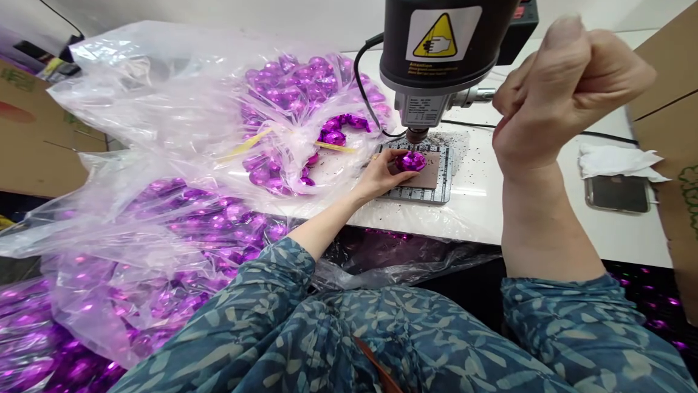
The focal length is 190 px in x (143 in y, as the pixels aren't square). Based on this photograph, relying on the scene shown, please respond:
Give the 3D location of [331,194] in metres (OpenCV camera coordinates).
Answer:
(-0.036, -0.006, 0.407)

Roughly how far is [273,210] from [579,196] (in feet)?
2.054

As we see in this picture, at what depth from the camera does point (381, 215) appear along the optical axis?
0.403 meters

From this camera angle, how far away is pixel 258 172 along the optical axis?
0.443 m

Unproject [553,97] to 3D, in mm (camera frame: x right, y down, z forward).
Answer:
(117, -76, 105)

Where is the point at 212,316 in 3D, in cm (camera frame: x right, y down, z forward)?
(-13.6, 15.9, 20.2)

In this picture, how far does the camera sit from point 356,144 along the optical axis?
47.9 cm

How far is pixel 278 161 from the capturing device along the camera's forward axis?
1.334ft

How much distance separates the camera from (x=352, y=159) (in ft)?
1.360

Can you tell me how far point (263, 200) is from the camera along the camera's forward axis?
454 mm

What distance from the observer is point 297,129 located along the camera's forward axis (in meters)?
0.416

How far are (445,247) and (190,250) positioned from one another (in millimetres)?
540

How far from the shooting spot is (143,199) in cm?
43.5

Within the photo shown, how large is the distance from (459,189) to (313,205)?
1.031 ft

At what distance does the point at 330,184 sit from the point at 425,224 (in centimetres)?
22.0

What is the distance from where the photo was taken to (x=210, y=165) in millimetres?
362

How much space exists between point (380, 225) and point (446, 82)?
0.321m
